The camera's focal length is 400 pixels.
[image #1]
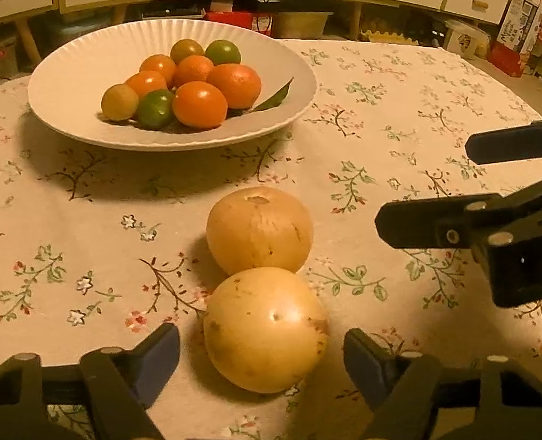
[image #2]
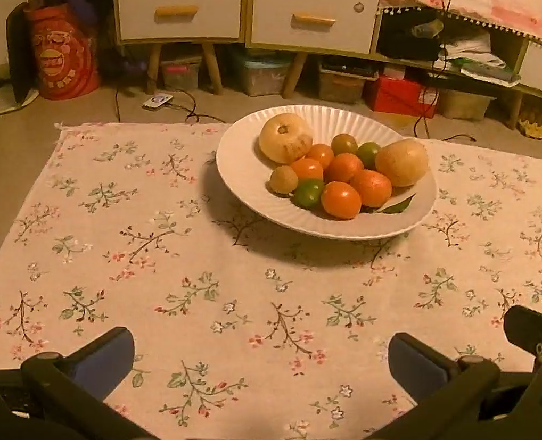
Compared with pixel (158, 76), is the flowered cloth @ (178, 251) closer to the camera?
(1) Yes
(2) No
1
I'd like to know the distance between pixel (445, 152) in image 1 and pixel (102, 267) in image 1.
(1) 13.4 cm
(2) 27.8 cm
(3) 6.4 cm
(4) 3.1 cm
2
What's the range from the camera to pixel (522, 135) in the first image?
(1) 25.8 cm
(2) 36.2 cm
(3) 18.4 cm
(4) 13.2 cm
3
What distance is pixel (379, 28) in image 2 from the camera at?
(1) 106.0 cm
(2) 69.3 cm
1
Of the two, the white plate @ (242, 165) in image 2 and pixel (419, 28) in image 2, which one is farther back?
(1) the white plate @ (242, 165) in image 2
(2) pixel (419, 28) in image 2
2
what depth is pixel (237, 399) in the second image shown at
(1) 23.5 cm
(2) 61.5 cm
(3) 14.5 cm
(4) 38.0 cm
1
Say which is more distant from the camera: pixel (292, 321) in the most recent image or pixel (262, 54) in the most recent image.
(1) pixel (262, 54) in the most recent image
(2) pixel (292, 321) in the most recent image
1
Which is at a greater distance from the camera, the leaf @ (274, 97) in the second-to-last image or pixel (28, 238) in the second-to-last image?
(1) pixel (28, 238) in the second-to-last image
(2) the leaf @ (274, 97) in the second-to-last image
2
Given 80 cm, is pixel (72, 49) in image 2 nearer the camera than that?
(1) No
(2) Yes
1
